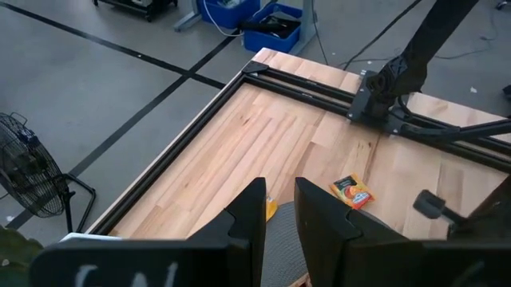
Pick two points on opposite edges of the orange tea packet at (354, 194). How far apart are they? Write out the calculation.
True span: about 6.7 cm
Edges: (343, 178), (361, 205)
Apparent span = sqrt((361 - 343)^2 + (205 - 178)^2) = 32 px
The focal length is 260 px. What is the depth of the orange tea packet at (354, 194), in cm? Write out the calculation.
Depth = focal length * true span / apparent span = 260 * 6.7 / 32 = 54.4 cm
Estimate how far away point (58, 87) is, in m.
2.07
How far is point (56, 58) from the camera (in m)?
2.33
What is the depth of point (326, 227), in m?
0.07
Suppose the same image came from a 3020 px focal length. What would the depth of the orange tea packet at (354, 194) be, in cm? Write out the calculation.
Depth = focal length * true span / apparent span = 3020 * 6.7 / 32 = 632.3 cm
